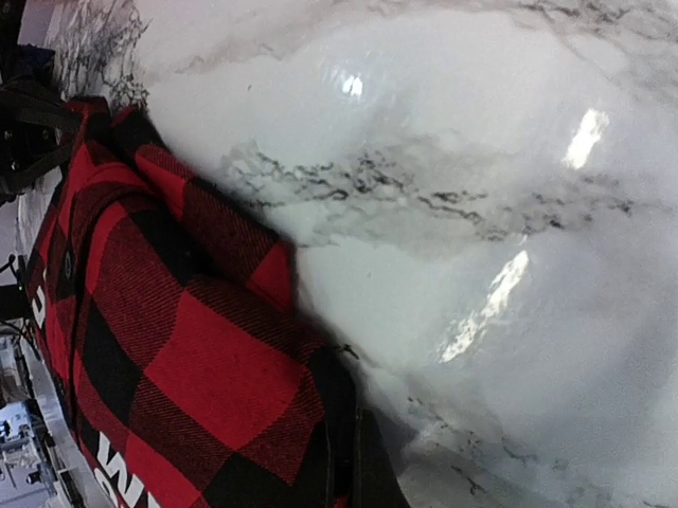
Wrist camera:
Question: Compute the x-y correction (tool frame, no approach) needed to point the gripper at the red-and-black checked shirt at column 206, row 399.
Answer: left by 0.036 meters, up by 0.009 meters

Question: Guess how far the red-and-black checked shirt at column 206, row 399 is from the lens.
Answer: about 0.093 meters

